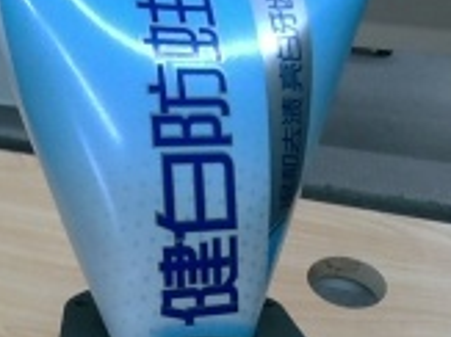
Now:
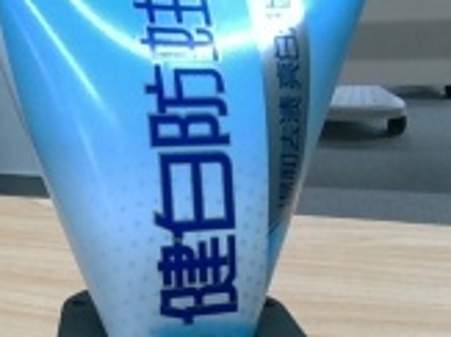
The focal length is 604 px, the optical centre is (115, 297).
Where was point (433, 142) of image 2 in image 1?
[356, 98]
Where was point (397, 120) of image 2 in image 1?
hidden
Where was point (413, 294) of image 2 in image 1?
hidden
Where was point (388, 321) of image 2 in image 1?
hidden
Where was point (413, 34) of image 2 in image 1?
out of view
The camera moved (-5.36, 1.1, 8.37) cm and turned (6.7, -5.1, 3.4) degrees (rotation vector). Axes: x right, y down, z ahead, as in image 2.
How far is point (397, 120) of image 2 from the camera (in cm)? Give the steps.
In image 1: hidden, so can't triangulate
Estimated depth: about 177.4 cm
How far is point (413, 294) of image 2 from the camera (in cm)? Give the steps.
In image 1: hidden, so can't triangulate
Estimated depth: about 32.8 cm
